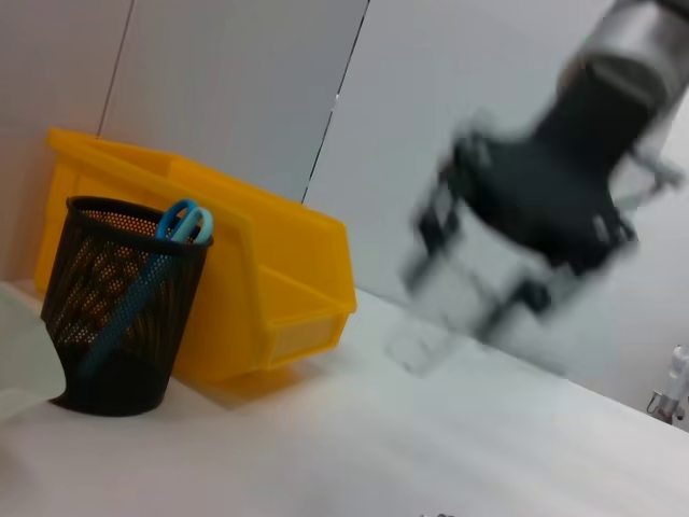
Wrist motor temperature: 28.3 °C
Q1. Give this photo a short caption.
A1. A blurry robot gripper hovers over a white table near a yellow bin and a black mesh cup.

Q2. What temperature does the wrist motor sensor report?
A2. 28.3 °C

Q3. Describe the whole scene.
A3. A white tabletop stands against pale wall panels, with a yellow plastic bin and a black mesh cup holding blue-handled scissors on the left. A dark, blurred gripper reaches in from the upper right, and part of a white object shows at the left edge.

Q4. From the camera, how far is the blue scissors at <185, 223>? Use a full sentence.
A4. The distance from the camera to the blue scissors at <185, 223> comes out to 38.4 centimetres.

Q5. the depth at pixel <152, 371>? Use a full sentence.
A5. The photo places pixel <152, 371> at a depth of 37.4 centimetres.

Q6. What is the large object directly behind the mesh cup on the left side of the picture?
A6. It is a yellow plastic storage bin with an open, low front.

